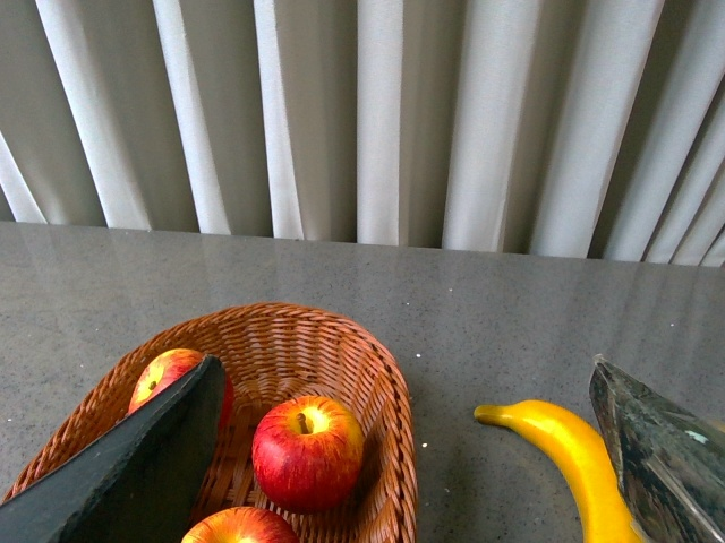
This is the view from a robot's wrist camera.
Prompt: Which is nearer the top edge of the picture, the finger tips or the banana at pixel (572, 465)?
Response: the finger tips

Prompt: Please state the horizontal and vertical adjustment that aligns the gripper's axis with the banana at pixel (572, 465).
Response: right 15 centimetres and down 22 centimetres

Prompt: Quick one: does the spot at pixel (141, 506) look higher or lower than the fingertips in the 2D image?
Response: lower

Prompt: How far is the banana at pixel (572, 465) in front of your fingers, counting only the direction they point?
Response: about 14 centimetres

